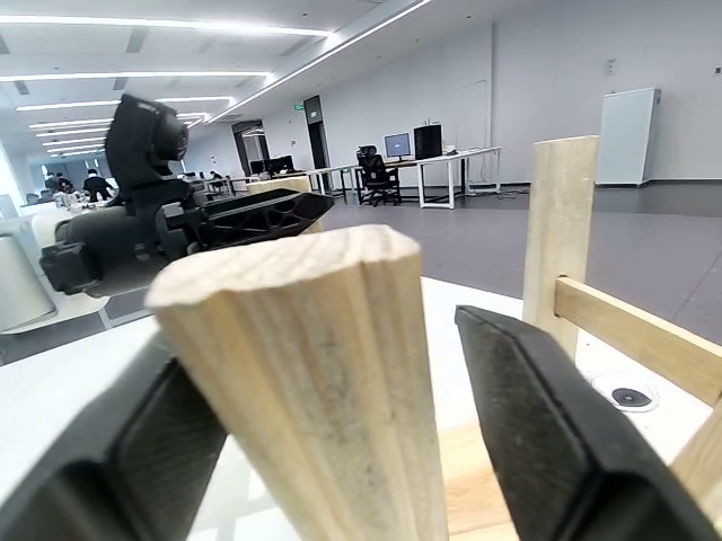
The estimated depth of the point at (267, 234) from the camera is 0.201 metres.
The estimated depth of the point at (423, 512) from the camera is 0.092 metres.
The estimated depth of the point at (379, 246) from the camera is 0.067 metres.
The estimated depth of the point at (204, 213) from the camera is 0.199 metres.
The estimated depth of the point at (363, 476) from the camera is 0.077 metres.
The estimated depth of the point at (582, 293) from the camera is 0.209 metres.
